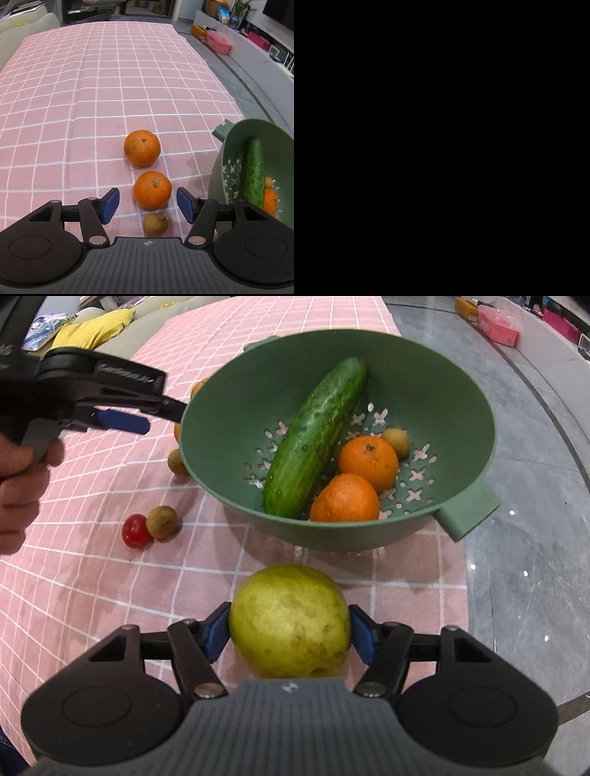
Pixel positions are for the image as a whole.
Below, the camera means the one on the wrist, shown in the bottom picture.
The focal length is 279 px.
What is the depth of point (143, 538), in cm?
20.9
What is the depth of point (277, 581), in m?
0.116
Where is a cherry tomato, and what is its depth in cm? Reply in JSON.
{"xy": [135, 530], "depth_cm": 20.5}
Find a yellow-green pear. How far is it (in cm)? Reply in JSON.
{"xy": [290, 621], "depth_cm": 10.3}
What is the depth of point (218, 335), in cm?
41.3
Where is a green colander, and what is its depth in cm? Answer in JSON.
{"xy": [476, 418], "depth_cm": 13.3}
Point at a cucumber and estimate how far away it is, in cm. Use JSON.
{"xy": [313, 440], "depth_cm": 17.4}
